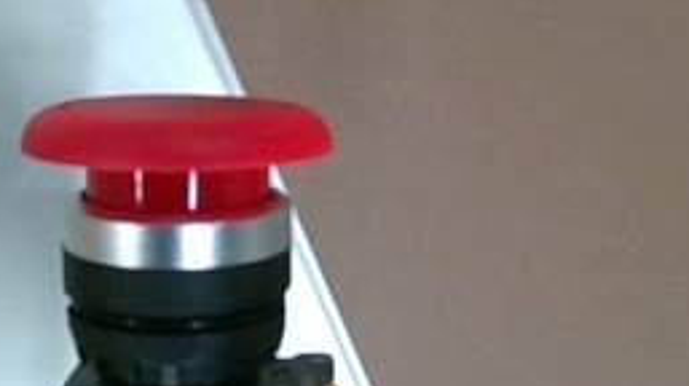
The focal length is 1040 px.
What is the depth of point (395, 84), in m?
0.413
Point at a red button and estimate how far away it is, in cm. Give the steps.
Position in the image: (178, 135)
Edges: (33, 158), (320, 158)
Apparent size = 320 - 33 = 287 px
Physical size ≈ 3.9 cm
Distance from the camera = focal length * physical size / apparent size = 1040 * 3.9 / 287 = 14.1 cm
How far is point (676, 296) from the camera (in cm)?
43.4
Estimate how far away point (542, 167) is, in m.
0.423
